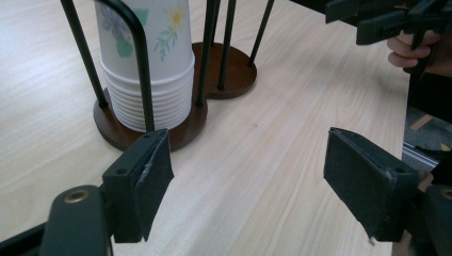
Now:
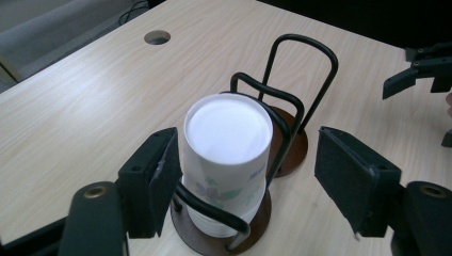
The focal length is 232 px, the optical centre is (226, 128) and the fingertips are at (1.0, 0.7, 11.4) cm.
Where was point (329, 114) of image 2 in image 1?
[283, 63]
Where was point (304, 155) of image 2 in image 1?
[250, 82]
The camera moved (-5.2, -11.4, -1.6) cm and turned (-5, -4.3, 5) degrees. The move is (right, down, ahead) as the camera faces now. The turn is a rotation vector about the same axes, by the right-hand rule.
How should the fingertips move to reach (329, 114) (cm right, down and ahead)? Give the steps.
Same point in image 1: (283, 63)
Lens distortion: small
With the camera's turn undone = (283, 63) rotated by (5, 4.3, -5) degrees = (297, 33)
Disparity in y = 33 − 114 = -81 px
Pixels from centre = 33 − 128 = -95 px
Depth = (focal length × move down − pixels from centre × move ahead) / disparity = (232 × (-11.4) − (-95) × (-1.6)) / (-81) = (-2644.8 − 152) / (-81) = -2796.8 / (-81) = 34.5 cm
Right of the camera = (x − centre x) × depth / focal length = (329 − 226) × 34.5 / 232 = 15.3 cm
Down from the camera = (y − centre y) × depth / focal length = (114 − 128) × 34.5 / 232 = -2.1 cm
Offset = (right, down, depth) − fingertips = (15.3, -2.1, 34.5) − (1.0, 0.7, 11.4) = (14.3, -2.8, 23.1) cm
Would closing now pinch that exact spot? no
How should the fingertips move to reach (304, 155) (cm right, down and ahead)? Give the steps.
Same point in image 1: (250, 82)
Lens distortion: small
With the camera's turn undone = (250, 82) rotated by (5, 4.3, -5) degrees = (263, 57)
Disparity in y = 57 − 155 = -98 px
Pixels from centre = 57 − 128 = -71 px
Depth = (focal length × move down − pixels from centre × move ahead) / disparity = (232 × (-11.4) − (-71) × (-1.6)) / (-98) = (-2644.8 − 113.6) / (-98) = -2758.4 / (-98) = 28.1 cm
Right of the camera = (x − centre x) × depth / focal length = (304 − 226) × 28.1 / 232 = 9.4 cm
Down from the camera = (y − centre y) × depth / focal length = (155 − 128) × 28.1 / 232 = 3.3 cm
Offset = (right, down, depth) − fingertips = (9.4, 3.3, 28.1) − (1.0, 0.7, 11.4) = (8.4, 2.6, 16.7) cm
Would closing now pinch that exact spot? no
